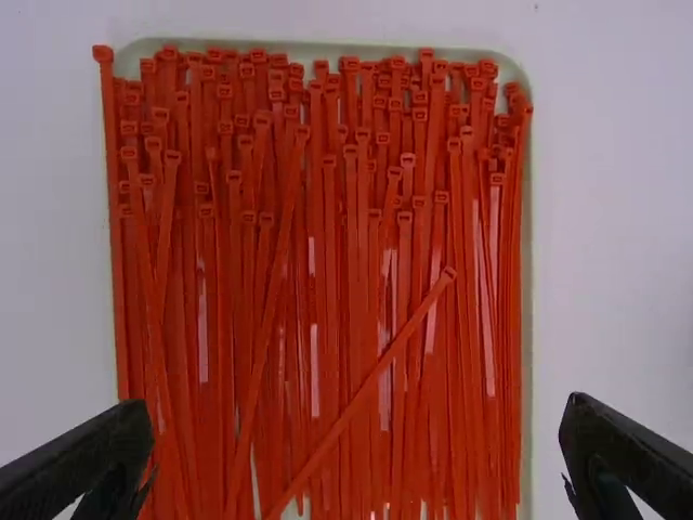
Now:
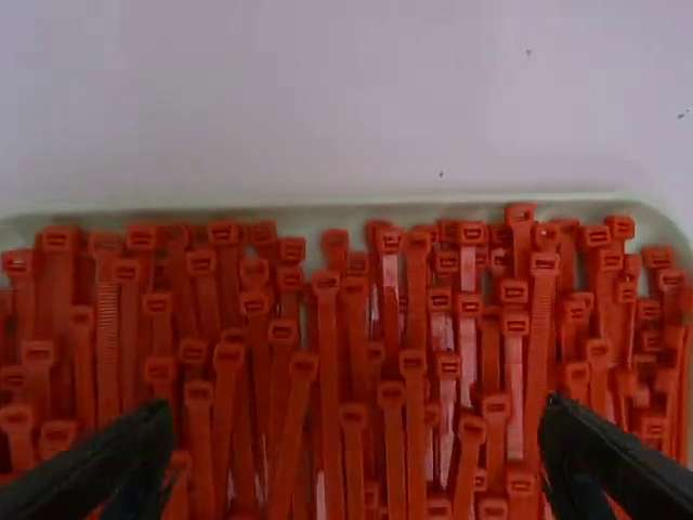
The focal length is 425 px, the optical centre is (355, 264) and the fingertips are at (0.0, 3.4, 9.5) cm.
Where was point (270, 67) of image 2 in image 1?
out of view
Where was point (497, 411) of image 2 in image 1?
[408, 161]
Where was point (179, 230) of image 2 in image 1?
[234, 53]
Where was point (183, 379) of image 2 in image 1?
[237, 134]
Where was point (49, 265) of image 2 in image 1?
[163, 69]
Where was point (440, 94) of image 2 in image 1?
out of view
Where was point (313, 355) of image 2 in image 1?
[307, 125]
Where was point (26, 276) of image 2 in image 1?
[152, 73]
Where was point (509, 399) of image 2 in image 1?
[415, 156]
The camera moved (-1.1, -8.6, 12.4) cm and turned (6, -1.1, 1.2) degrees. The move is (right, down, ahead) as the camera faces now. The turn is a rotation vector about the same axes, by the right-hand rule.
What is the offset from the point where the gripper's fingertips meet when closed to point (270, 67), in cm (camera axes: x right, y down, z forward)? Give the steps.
In image 1: out of view, so can't triangulate
Estimated depth: about 15.7 cm
Right of the camera = (x - centre x) * depth / focal length = (270 - 355) * 15.7 / 425 = -3.1 cm
Down from the camera = (y - centre y) * depth / focal length = (67 - 264) * 15.7 / 425 = -7.3 cm
Offset = (right, down, depth) - fingertips = (-3.1, -7.3, 15.7) - (0.0, 3.4, 9.5) = (-3.1, -10.7, 6.2) cm
Between the fingers? no
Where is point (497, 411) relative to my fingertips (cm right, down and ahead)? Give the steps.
In image 1: (408, 161)
Lens distortion: small
With the camera's turn undone = (408, 161) rotated by (-6, 1.1, -1.2) degrees = (414, 206)
Shift in y = 206 - 411 = -205 px
Pixels from centre = 206 - 264 = -58 px
Depth = (focal length * move down - pixels from centre * move ahead) / shift = (425 * (-8.6) - (-58) * 12.4) / (-205) = (-3655 - (-719.2)) / (-205) = -2935.8 / (-205) = 14.3 cm
Right of the camera = (x - centre x) * depth / focal length = (497 - 355) * 14.3 / 425 = 4.8 cm
Down from the camera = (y - centre y) * depth / focal length = (411 - 264) * 14.3 / 425 = 4.9 cm
Offset = (right, down, depth) - fingertips = (4.8, 4.9, 14.3) - (0.0, 3.4, 9.5) = (4.8, 1.5, 4.8) cm
Between the fingers? no
